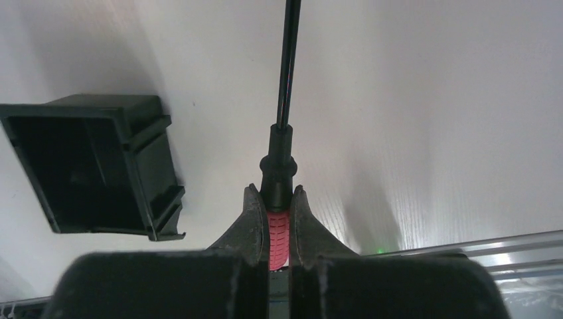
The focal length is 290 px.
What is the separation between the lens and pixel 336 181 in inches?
12.71

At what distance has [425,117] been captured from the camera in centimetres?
28.1

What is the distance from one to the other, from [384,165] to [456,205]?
3.85 inches

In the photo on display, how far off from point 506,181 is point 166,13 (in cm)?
38.4

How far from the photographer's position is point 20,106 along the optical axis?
9.44 inches

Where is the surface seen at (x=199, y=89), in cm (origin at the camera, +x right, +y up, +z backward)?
(-8.6, 7.2, -29.2)

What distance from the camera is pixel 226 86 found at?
0.288m

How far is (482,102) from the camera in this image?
0.269m

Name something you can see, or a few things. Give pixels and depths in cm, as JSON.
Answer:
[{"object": "screwdriver", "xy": [279, 156], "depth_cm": 12.1}]

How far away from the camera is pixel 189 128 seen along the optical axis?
0.312 metres

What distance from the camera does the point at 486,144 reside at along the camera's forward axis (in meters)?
0.287

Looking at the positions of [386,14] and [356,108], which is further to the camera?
[356,108]

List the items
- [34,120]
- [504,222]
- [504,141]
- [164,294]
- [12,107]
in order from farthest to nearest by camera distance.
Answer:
[504,222], [504,141], [34,120], [12,107], [164,294]

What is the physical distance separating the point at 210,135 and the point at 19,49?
211 mm

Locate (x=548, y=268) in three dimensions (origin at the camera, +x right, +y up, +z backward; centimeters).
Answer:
(32.2, -13.2, -34.6)

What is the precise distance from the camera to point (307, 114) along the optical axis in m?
0.292

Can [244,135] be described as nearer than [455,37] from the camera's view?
No

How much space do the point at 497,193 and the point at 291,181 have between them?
11.69 inches
